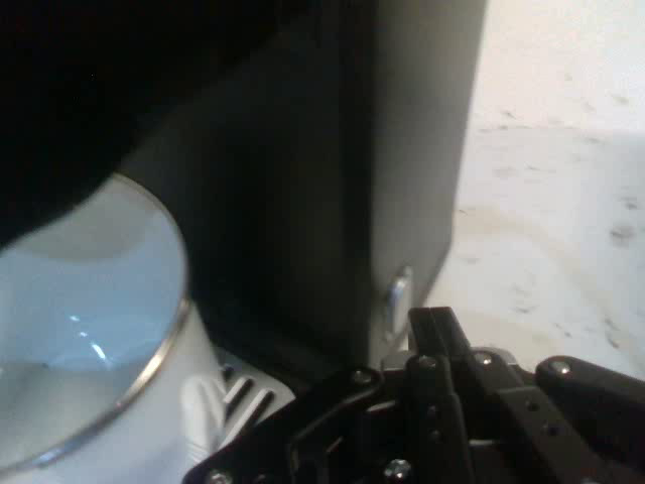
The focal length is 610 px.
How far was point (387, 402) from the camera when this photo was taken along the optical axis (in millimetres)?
134

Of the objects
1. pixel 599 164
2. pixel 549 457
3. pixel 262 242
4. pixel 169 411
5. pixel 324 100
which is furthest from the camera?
pixel 599 164

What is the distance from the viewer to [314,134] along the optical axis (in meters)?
0.133

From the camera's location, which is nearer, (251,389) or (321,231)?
(321,231)

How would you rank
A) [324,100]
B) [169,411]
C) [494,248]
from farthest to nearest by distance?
1. [494,248]
2. [169,411]
3. [324,100]

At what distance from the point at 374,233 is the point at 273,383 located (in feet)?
0.278

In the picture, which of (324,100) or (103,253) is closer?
(324,100)

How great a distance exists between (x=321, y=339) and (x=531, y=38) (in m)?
0.258

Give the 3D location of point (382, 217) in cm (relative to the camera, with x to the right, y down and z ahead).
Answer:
(1.5, -0.6, 15.9)

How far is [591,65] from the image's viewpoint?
13.82 inches

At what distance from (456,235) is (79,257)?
0.163 metres

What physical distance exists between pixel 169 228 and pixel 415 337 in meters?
0.072

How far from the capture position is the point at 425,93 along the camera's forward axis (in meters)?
0.159

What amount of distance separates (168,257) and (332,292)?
48 millimetres

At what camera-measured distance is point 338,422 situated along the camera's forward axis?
12.6 cm

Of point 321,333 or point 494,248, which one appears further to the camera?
point 494,248

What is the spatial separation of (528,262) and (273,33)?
18.9 centimetres

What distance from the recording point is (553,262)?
0.270 meters

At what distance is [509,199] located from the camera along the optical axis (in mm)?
293

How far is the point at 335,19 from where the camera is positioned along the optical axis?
0.110 m

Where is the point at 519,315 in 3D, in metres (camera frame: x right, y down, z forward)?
(0.081, 0.031, 0.255)

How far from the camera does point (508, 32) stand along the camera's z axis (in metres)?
0.373

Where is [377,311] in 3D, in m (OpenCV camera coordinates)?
(0.017, 0.022, 0.191)
